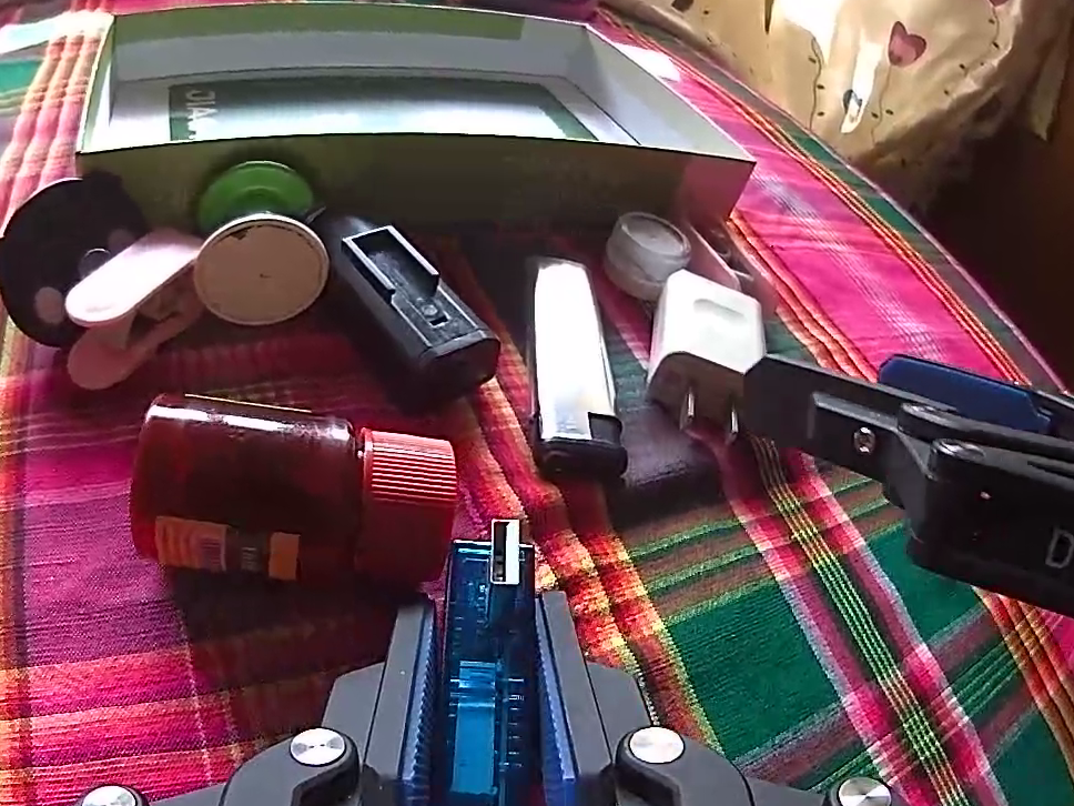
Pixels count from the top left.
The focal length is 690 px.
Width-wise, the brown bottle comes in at 3.1 centimetres.
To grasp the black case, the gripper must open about 2.6 centimetres.
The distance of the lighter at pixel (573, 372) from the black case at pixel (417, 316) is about 4.2 centimetres.
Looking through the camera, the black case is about 15.8 centimetres away.
